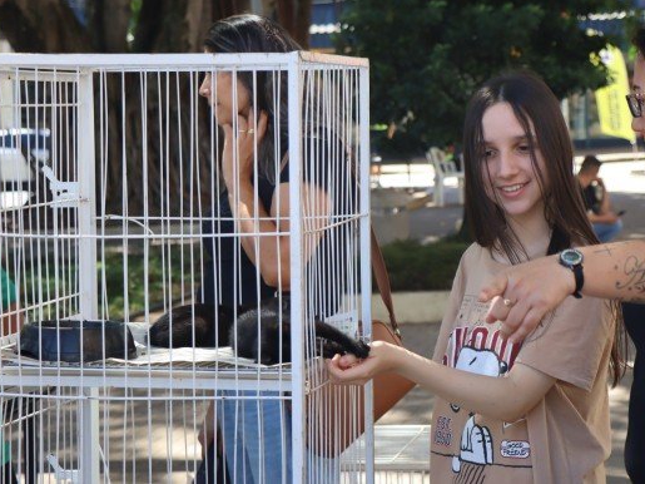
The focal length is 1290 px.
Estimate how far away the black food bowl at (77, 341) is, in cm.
278.5
